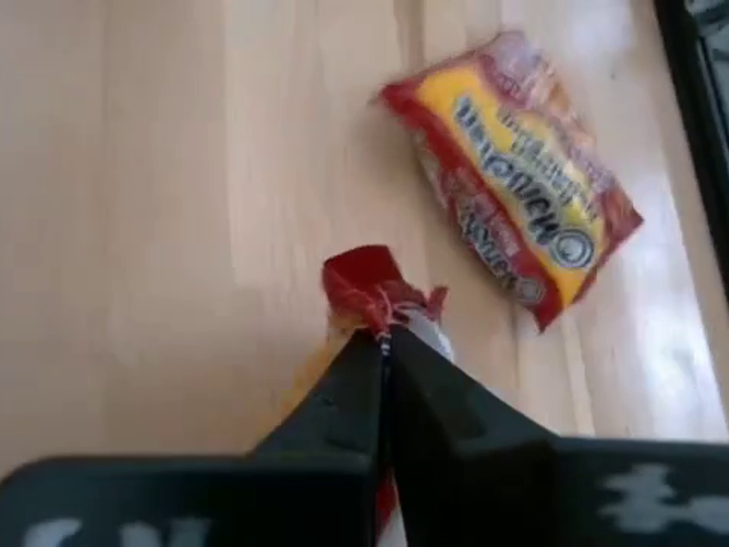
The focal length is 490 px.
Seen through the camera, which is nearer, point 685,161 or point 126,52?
point 126,52

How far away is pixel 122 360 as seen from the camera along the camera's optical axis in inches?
6.47

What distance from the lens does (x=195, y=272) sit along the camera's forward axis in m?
0.183

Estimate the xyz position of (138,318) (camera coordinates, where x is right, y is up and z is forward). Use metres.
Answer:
(-0.080, -0.016, 0.170)

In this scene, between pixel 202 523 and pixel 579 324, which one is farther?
pixel 579 324

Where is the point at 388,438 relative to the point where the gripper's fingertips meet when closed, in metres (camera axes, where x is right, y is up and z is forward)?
(0.002, -0.012, -0.018)

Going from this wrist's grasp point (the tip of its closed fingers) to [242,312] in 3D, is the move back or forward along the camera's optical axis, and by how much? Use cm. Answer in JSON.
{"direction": "forward", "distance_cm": 7.9}

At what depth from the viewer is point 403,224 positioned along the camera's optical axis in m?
0.234

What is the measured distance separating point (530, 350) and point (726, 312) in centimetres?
17.5

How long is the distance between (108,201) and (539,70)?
21.0cm

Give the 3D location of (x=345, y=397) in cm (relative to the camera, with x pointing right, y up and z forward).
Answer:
(-0.3, -1.8, 7.4)

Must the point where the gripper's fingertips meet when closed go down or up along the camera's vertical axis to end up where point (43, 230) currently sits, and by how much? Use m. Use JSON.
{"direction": "up", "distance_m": 0.034}

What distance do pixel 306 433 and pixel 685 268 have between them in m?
0.340

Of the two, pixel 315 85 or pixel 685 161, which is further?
pixel 685 161

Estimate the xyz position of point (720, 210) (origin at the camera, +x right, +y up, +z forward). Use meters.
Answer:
(0.238, 0.042, 0.350)

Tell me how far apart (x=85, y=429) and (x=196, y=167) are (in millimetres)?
103

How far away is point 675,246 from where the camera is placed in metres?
0.329

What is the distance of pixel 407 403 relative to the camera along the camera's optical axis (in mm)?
82

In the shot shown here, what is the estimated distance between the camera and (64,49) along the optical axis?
0.178m

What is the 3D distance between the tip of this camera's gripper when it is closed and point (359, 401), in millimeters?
38

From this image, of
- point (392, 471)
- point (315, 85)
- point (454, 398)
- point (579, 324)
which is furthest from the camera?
point (579, 324)

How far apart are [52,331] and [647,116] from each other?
37.5 cm

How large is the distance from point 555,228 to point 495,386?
77 mm

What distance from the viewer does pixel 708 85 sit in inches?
14.14

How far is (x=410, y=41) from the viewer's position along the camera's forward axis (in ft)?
0.865

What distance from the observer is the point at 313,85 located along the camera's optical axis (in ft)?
0.749

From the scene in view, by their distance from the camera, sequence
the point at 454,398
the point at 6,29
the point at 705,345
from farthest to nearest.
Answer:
the point at 705,345 → the point at 6,29 → the point at 454,398
